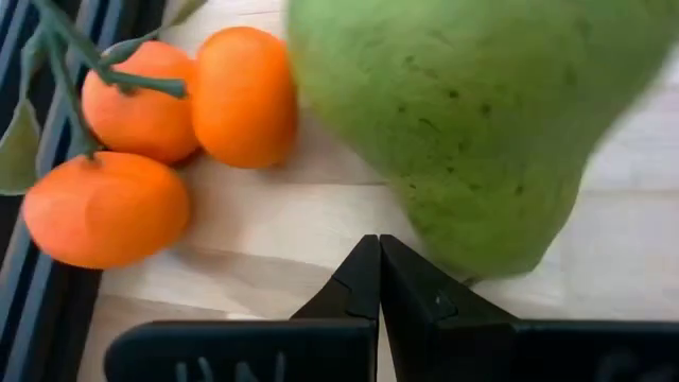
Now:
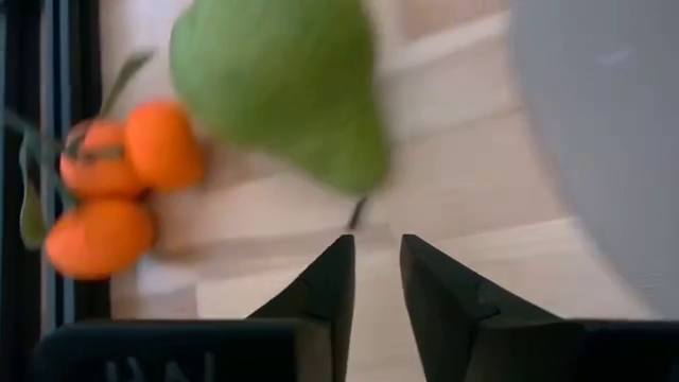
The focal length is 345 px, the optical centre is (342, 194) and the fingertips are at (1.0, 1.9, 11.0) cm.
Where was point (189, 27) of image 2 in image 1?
out of view
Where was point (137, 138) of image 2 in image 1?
[213, 75]
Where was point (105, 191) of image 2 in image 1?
[137, 141]
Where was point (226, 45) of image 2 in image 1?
out of view
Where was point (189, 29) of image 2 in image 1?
out of view
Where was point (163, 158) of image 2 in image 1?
[243, 115]
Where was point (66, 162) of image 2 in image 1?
[93, 84]
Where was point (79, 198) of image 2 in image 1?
[97, 140]
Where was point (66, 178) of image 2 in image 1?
[86, 107]
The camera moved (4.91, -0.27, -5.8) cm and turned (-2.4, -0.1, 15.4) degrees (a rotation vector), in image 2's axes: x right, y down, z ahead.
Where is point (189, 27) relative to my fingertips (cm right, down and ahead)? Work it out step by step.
Same point in image 1: out of view, so can't triangulate
Depth by eye ~ 11.6 cm
Right of the camera = (x - centre x) * depth / focal length = (189 - 342) * 11.6 / 345 = -5.1 cm
Down from the camera = (y - centre y) * depth / focal length = (27 - 194) * 11.6 / 345 = -5.6 cm
From the fingertips = (right, down, depth) - fingertips = (-5.1, -5.6, 11.6) - (1.0, 1.9, 11.0) = (-6.1, -7.5, 0.6) cm
Between the fingers? no
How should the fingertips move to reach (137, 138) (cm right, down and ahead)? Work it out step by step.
Same point in image 1: (213, 75)
Lens distortion: small
With the camera's turn undone = (213, 75) rotated by (2.4, 0.1, -15.4) degrees = (183, 98)
Parallax in x = 183 - 137 = 46 px
Pixels from centre = 183 - 342 = -159 px
Depth = (focal length * move right - pixels from centre * move ahead) / parallax = (345 * 4.91 - (-159) * (-5.8)) / 46 = (1693.95 - 922.2) / 46 = 771.75 / 46 = 16.8 cm
Right of the camera = (x - centre x) * depth / focal length = (137 - 342) * 16.8 / 345 = -10.0 cm
Down from the camera = (y - centre y) * depth / focal length = (138 - 194) * 16.8 / 345 = -2.7 cm
From the fingertips = (right, down, depth) - fingertips = (-10.0, -2.7, 16.8) - (1.0, 1.9, 11.0) = (-11.0, -4.6, 5.8) cm
Between the fingers? no
